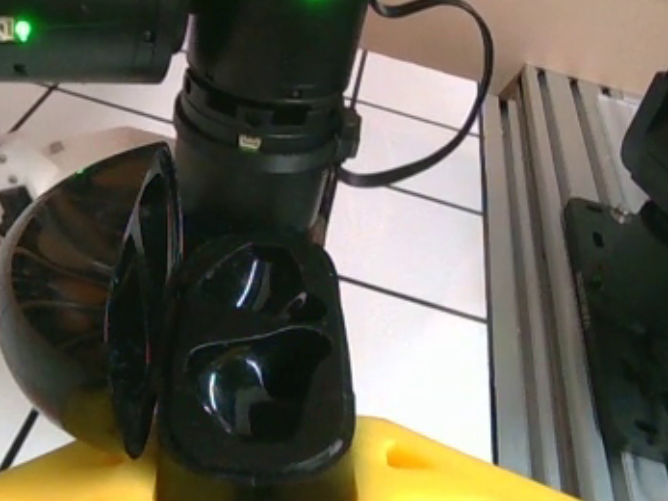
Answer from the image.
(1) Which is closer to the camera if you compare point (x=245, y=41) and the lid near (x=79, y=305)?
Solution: lid near (x=79, y=305)
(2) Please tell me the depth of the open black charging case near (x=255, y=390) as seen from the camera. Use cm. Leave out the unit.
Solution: 8
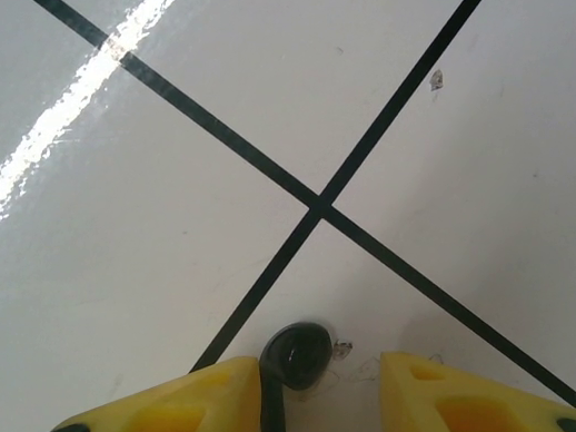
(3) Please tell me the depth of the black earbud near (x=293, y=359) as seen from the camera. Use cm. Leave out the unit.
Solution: 10
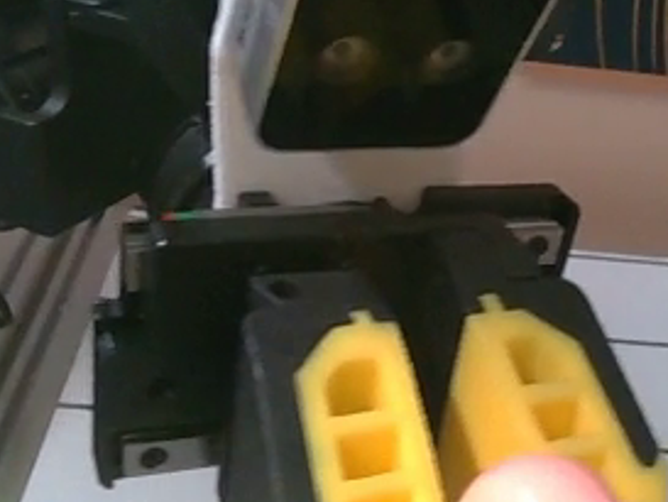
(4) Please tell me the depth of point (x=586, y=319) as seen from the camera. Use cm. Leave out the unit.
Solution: 17
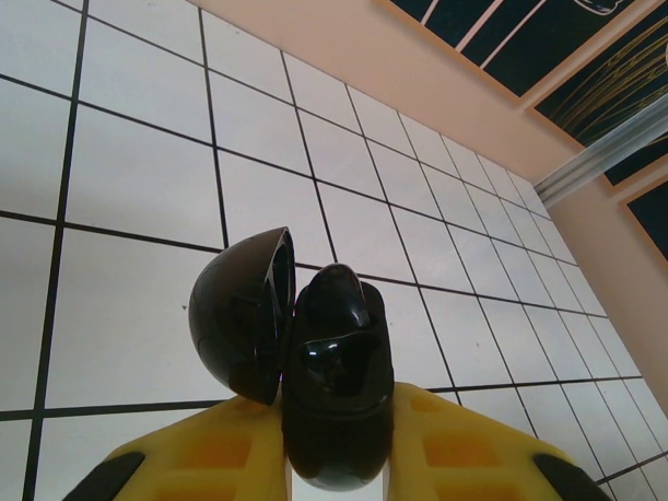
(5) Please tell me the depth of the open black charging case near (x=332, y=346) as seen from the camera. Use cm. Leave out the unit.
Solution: 8
